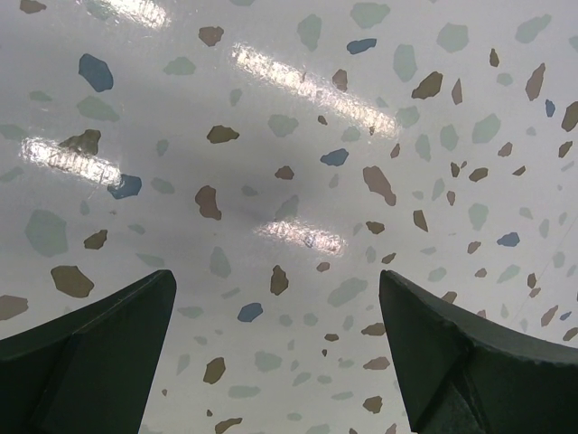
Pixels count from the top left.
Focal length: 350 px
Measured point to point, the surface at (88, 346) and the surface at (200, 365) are 5.6 inches apart.
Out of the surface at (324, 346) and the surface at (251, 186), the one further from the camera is the surface at (324, 346).
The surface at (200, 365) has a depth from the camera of 8.5 inches.
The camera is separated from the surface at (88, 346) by 3.3 inches.
